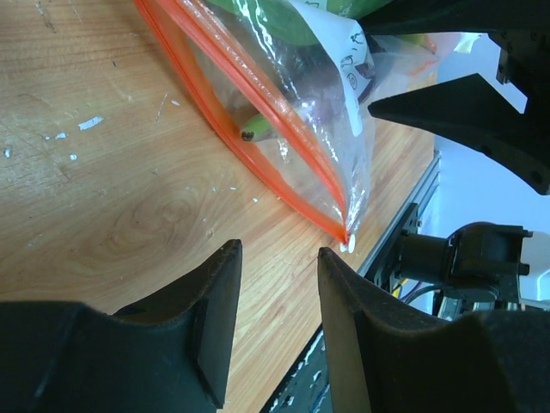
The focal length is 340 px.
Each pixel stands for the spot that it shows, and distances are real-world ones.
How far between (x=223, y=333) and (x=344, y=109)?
0.130 m

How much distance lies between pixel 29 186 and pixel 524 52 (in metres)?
0.238

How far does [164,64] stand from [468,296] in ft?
1.306

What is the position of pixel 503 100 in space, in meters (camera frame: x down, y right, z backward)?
(-0.067, 0.137, -0.204)

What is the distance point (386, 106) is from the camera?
231 mm

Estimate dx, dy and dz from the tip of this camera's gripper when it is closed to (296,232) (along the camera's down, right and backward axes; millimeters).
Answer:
(-2, 13, -94)

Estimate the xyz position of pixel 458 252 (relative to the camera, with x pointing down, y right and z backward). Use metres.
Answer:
(0.051, 0.213, -0.399)

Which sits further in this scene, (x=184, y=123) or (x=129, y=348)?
(x=184, y=123)

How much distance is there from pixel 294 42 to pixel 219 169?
69 millimetres

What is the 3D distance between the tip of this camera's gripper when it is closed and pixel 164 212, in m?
0.053

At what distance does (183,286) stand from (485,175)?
0.718 meters

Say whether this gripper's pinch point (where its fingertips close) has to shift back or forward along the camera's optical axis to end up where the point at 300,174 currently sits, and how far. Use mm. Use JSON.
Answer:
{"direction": "forward", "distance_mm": 81}

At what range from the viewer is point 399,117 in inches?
8.80

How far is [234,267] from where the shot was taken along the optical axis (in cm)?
12.5

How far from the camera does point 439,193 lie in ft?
2.362

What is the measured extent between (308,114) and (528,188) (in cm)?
65.0

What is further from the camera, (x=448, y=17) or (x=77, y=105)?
(x=448, y=17)

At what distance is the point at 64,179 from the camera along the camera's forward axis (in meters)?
0.111

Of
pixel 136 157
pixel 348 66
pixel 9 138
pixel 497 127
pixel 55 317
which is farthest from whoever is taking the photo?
pixel 497 127

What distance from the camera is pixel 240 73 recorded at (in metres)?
0.130

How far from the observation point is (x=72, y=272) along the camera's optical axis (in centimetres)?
11.7

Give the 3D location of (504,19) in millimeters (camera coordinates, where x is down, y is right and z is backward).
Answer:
(-85, 100, -148)

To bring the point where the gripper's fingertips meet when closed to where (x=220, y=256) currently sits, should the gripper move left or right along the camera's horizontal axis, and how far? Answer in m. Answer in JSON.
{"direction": "left", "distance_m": 0.021}

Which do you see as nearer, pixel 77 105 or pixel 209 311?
pixel 209 311

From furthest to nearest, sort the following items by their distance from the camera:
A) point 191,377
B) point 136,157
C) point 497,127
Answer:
1. point 497,127
2. point 136,157
3. point 191,377

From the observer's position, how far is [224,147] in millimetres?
171

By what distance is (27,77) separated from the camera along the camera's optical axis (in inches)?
3.89
